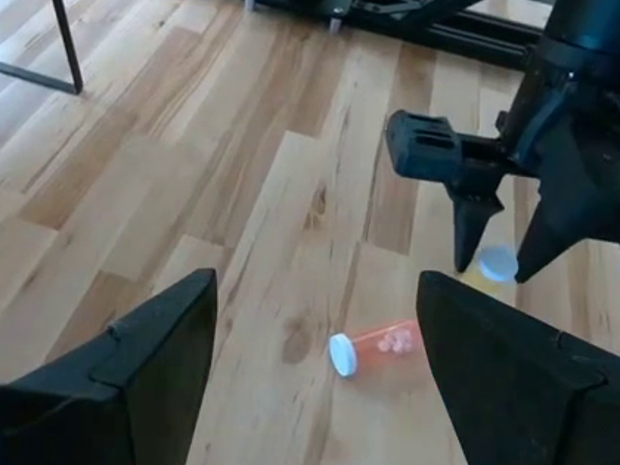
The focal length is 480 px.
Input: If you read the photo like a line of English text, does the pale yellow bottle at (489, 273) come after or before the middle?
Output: after
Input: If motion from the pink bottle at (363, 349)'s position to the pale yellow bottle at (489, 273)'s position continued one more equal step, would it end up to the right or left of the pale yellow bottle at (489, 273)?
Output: right
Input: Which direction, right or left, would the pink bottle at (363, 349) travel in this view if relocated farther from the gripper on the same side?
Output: right
